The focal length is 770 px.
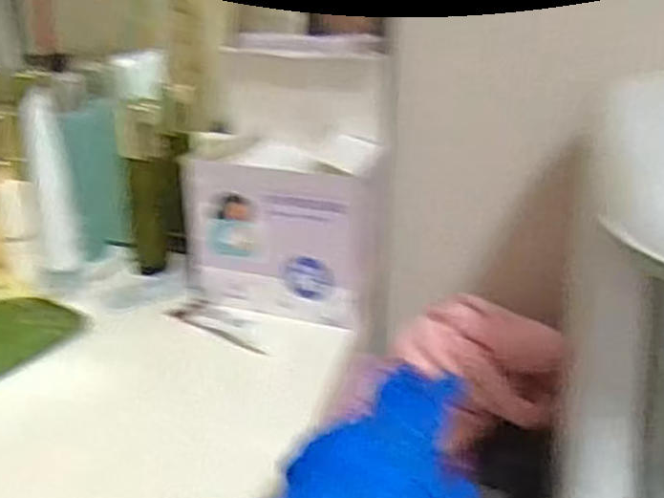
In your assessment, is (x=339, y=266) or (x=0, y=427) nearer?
(x=0, y=427)

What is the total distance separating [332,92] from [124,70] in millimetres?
240

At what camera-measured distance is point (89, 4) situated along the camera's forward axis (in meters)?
1.149

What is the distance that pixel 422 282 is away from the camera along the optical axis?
0.696m

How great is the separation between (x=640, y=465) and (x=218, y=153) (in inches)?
14.80

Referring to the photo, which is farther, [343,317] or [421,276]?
[421,276]

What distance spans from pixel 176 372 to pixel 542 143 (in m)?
0.347

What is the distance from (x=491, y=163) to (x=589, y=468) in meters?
0.305

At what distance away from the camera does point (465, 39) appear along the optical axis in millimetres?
629

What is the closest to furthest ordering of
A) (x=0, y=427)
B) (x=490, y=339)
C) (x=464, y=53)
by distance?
(x=0, y=427) < (x=490, y=339) < (x=464, y=53)

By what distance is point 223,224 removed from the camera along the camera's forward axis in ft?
2.028

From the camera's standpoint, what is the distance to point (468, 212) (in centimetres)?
67.5

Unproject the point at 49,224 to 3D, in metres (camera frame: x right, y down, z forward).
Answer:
(-0.241, -0.021, 0.638)

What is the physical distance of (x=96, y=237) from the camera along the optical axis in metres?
0.737

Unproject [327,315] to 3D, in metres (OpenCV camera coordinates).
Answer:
(-0.004, 0.054, 0.619)

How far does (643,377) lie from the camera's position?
0.384 meters

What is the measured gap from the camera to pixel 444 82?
0.647 metres

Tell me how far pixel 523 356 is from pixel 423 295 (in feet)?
0.501

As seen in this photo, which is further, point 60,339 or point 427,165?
point 427,165

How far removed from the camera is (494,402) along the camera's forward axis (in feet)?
1.806

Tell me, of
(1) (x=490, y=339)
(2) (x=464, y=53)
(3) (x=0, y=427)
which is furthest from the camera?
(2) (x=464, y=53)

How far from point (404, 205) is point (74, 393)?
12.61 inches

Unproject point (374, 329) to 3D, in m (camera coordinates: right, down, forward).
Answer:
(0.038, 0.074, 0.712)
